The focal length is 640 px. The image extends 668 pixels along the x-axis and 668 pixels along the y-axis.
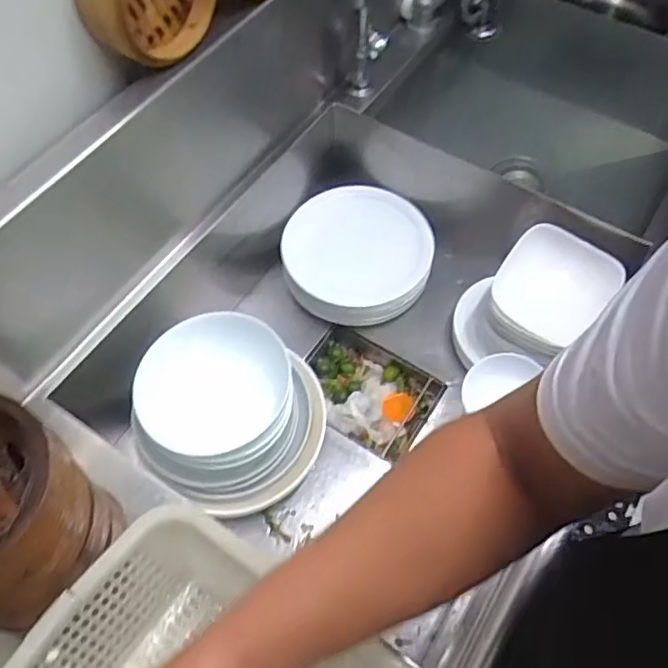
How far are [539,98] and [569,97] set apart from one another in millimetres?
74

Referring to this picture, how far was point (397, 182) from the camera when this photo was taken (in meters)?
1.06

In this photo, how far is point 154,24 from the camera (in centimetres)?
64.4

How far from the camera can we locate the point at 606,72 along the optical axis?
1.16 meters

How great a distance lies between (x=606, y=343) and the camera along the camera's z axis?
0.33 meters

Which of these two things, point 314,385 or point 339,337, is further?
point 339,337

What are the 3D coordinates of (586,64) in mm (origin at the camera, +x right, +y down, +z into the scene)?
(434, -463, 1095)

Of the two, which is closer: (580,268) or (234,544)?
(234,544)

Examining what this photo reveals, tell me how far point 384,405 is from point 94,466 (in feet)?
1.41

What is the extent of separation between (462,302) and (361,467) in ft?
0.98

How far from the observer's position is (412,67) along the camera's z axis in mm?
1055

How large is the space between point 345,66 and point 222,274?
0.36 meters

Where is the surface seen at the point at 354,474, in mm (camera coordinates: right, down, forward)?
(28, 194, 881)

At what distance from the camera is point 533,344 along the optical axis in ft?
2.67

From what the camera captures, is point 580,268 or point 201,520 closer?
point 201,520

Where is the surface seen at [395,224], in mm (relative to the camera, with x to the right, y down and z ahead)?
(95, -169, 984)

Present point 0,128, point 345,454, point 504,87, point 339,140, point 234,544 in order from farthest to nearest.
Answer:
point 504,87 > point 339,140 > point 345,454 > point 0,128 > point 234,544

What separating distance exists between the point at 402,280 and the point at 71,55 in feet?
1.72

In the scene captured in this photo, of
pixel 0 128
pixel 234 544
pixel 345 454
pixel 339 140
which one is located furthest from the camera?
pixel 339 140

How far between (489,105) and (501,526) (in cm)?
93.1

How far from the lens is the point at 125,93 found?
0.70 metres

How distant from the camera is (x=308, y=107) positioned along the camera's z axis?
3.316 ft

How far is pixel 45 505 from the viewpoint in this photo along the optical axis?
0.44m
